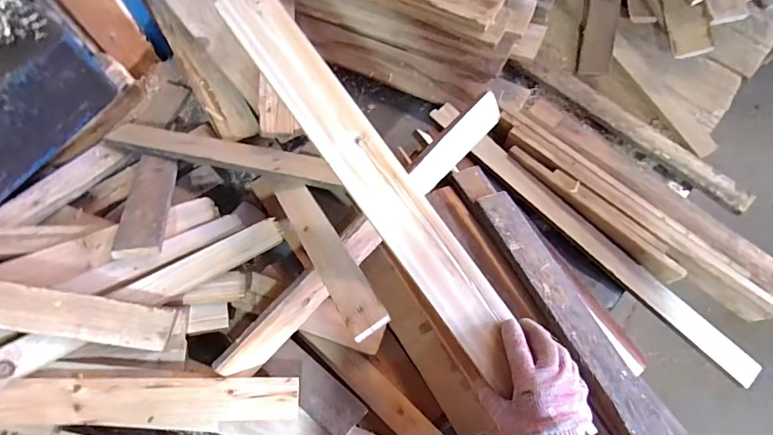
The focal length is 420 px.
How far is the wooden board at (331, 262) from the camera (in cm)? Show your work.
Endpoints: (289, 180), (379, 341)
Actual size ~ 26.3 cm
Size in pixels = sqrt((379 - 289)**2 + (341 - 180)**2) = 184 px
Depth = focal length * actual size / size in pixels = 420 * 26.3 / 184 = 60.0 cm
